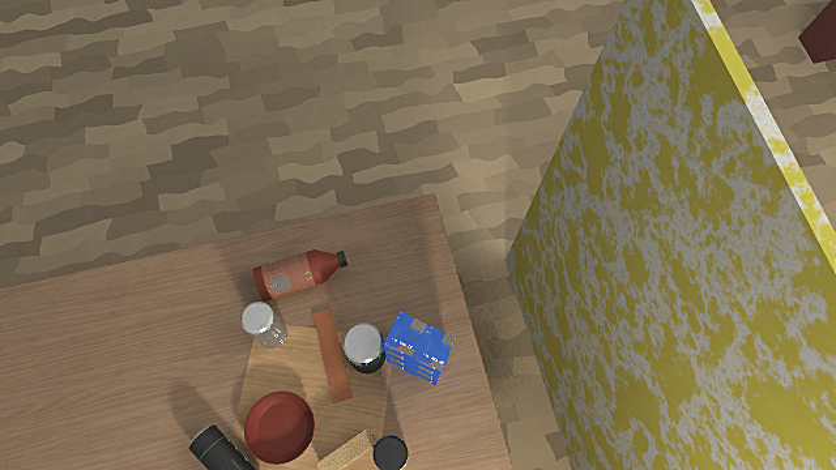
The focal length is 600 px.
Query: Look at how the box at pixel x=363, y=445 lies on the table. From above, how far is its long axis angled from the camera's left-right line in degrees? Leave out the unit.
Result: 34
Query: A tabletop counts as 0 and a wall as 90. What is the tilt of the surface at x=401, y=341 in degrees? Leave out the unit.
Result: 1
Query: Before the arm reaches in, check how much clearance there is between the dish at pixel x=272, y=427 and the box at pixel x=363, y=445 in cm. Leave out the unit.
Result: 3.0
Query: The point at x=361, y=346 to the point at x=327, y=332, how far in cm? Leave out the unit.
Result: 14.4
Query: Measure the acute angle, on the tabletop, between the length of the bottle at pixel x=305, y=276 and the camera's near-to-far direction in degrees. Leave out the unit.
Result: 69
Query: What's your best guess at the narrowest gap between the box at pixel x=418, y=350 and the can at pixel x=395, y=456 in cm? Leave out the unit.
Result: 11.0
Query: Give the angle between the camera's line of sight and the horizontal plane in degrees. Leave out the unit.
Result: 68
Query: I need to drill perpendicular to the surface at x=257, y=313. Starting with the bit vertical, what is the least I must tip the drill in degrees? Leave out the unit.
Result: 0
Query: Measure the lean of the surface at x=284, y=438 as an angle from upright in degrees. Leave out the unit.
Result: 90
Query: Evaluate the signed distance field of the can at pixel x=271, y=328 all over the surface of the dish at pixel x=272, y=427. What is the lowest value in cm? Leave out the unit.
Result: 8.0
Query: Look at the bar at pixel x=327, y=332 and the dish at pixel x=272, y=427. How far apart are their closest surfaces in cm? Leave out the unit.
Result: 4.1
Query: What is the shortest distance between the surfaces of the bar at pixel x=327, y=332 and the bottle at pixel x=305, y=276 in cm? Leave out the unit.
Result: 4.8
